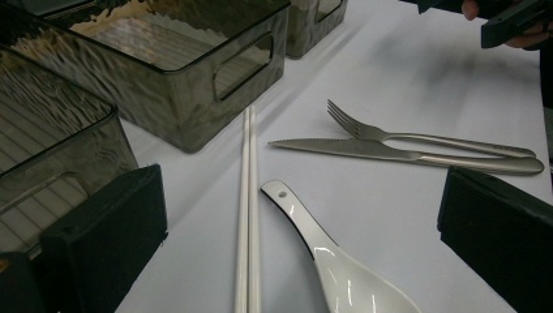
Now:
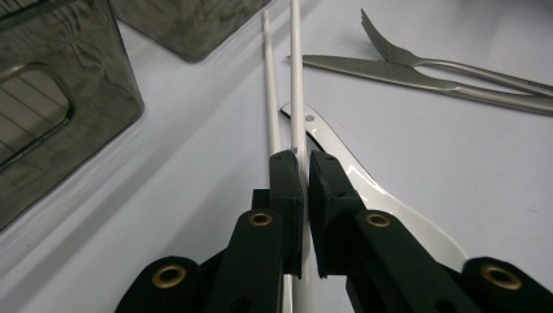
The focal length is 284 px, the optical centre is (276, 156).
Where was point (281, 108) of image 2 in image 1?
[260, 188]
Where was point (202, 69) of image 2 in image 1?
[198, 158]
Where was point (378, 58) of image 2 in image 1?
[349, 136]
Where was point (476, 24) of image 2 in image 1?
[443, 98]
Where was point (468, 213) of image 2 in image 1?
[438, 276]
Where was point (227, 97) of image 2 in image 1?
[217, 180]
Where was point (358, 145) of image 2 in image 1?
[329, 215]
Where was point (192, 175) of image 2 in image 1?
[182, 248]
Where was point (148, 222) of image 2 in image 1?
[142, 291]
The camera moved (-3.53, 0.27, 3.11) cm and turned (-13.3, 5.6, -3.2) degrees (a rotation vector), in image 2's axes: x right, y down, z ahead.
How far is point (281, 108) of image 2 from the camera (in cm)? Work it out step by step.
Same point in image 1: (260, 188)
Lens distortion: small
Corrected for the turn = (260, 188) rotated by (13.3, -5.6, 3.2) degrees = (232, 120)
Parallax in x = 232 - 281 = -49 px
Pixels from centre = 232 - 276 = -44 px
Depth = (focal length * move right - pixels from centre * move ahead) / parallax = (284 * (-3.53) - (-44) * 3.11) / (-49) = (-1002.52 - (-136.84)) / (-49) = -865.68 / (-49) = 17.7 cm
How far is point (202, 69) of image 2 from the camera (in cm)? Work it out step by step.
Same point in image 1: (198, 158)
Lens distortion: small
Corrected for the turn = (198, 158) rotated by (13.3, -5.6, 3.2) degrees = (166, 84)
Parallax in x = 166 - 202 = -36 px
Pixels from centre = 166 - 276 = -110 px
Depth = (focal length * move right - pixels from centre * move ahead) / parallax = (284 * (-3.53) - (-110) * 3.11) / (-36) = (-1002.52 - (-342.1)) / (-36) = -660.42 / (-36) = 18.3 cm
